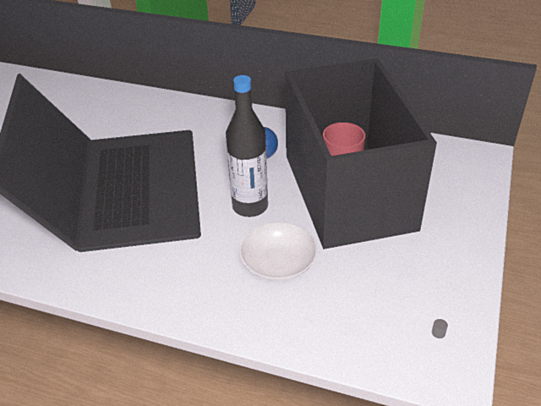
- estimated 3D distance, the cap at 439,328 to the point at 516,114: 0.67m.
- the bottle at 247,154 distance to camera: 1.20m.
- farther object (the cap at 439,328 | the laptop at 96,178): The laptop.
